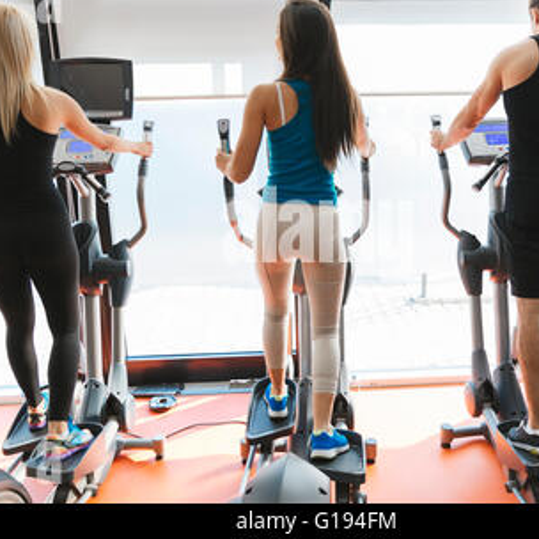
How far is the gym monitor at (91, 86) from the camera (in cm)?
260.0
